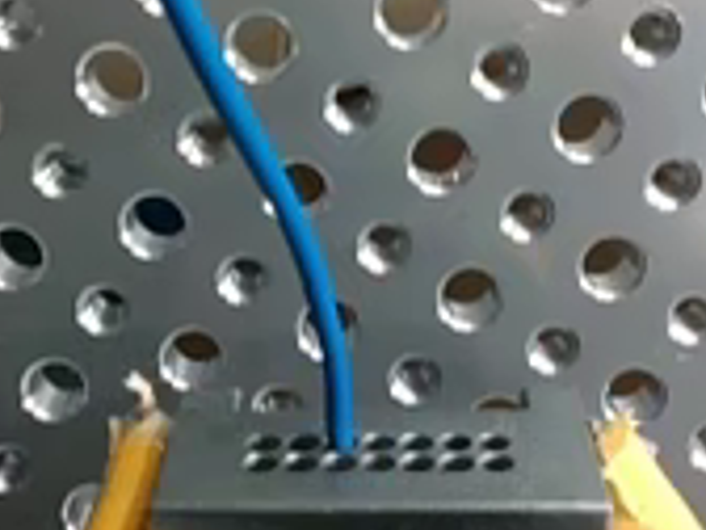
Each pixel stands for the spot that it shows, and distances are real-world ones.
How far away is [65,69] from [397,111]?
0.044 meters

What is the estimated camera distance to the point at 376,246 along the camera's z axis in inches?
7.00

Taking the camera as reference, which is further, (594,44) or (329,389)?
(594,44)

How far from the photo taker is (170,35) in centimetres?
16.5

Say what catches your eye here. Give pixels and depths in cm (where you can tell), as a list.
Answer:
- thin blue cable (187,44)
- dark grey rectangular connector (380,515): 11.2 cm

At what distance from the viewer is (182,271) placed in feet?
0.571

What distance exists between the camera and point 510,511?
0.367 ft

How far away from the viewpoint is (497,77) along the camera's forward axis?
172mm

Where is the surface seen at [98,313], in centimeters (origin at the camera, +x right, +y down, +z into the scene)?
(-3.6, 0.7, 17.8)

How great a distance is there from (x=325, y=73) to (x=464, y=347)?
43 mm

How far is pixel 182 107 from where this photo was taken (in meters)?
0.168

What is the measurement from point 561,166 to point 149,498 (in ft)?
0.253

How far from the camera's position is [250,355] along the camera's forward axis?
0.583 feet

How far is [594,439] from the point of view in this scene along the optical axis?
4.99 inches

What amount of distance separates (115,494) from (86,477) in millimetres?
63

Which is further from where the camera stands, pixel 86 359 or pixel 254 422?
pixel 86 359

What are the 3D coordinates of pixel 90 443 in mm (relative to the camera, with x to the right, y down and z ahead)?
(-38, 26, 181)
